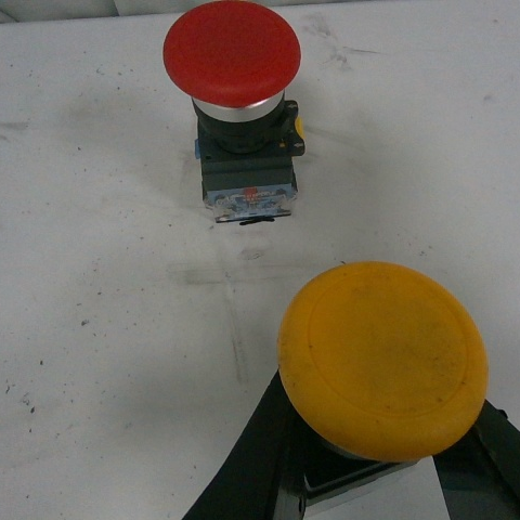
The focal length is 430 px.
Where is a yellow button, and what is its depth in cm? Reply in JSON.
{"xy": [381, 356], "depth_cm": 7.1}
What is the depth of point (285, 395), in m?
0.080
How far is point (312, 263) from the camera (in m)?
0.178
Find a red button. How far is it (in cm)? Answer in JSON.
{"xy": [233, 54], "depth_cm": 12.2}
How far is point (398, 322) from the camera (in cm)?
7.5
